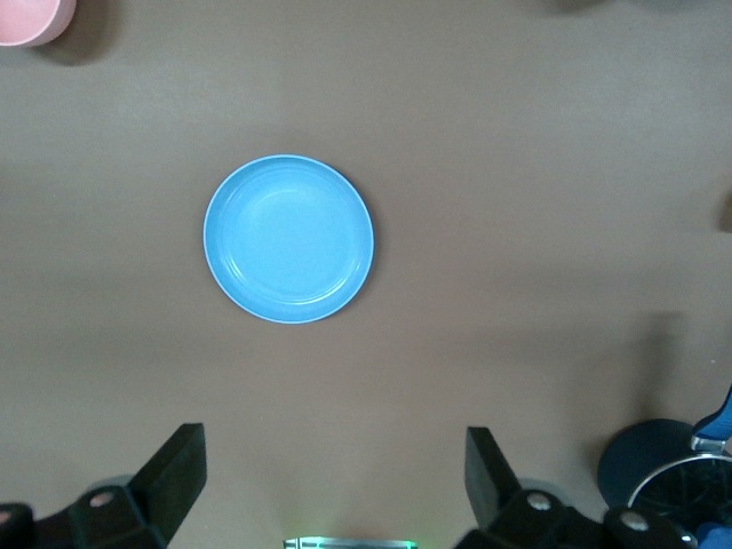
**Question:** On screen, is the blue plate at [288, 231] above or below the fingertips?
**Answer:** above

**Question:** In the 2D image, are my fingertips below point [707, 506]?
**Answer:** nope

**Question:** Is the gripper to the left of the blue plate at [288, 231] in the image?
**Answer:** nope

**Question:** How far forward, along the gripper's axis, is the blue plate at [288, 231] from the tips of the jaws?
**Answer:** 15 in

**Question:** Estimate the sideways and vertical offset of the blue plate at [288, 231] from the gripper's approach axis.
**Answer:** 3 in left, then 3 in up

